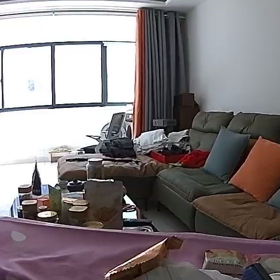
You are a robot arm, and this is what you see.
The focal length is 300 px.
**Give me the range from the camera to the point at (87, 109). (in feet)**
~14.6 feet

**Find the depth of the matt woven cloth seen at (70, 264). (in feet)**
~1.1 feet

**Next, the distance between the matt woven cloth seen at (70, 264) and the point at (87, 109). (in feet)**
~13.9 feet

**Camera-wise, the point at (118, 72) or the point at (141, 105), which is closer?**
the point at (141, 105)

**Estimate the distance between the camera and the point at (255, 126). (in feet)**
~7.3 feet

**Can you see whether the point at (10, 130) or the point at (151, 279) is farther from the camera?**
the point at (10, 130)

